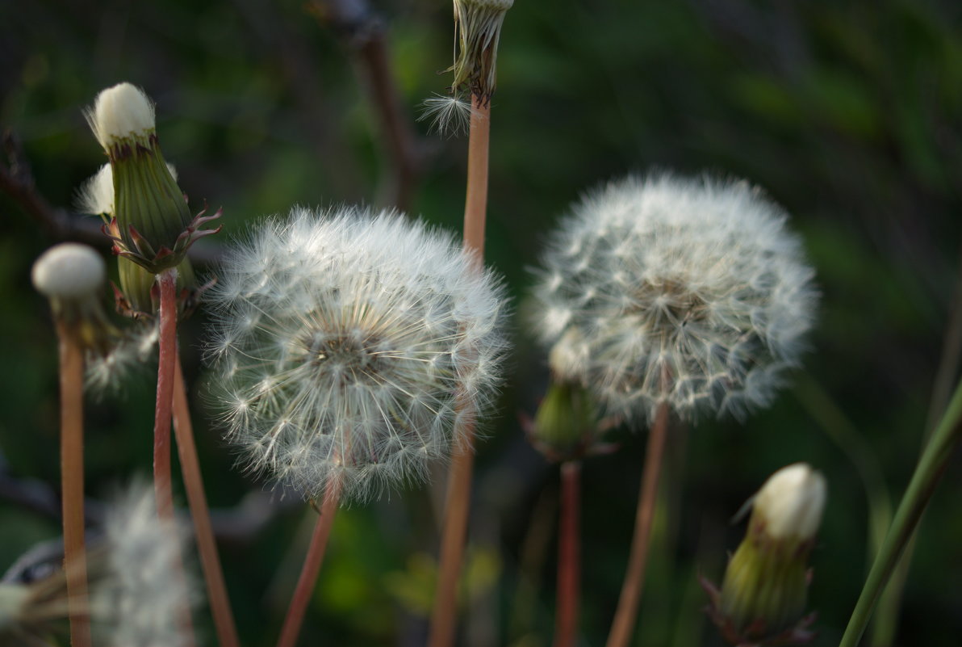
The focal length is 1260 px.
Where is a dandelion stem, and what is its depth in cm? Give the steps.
Position in the image: (165, 395)
Endpoints: (161, 520), (169, 270)
Size in the image = √((169 - 161)² + (520 - 270)²) = 250 px
Physical size ≈ 3.3 cm
Depth = focal length · physical size / size in the image = 1260 · 3.3 / 250 = 16.6 cm
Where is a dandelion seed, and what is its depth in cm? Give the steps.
Position in the image: (352, 347)
Endpoints: (219, 400), (502, 290)
Size in the image = √((502 - 219)² + (400 - 290)²) = 304 px
Physical size ≈ 4.5 cm
Depth = focal length · physical size / size in the image = 1260 · 4.5 / 304 = 18.7 cm
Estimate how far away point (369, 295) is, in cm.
19.3
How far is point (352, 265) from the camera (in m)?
0.19
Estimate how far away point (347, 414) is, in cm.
18.5
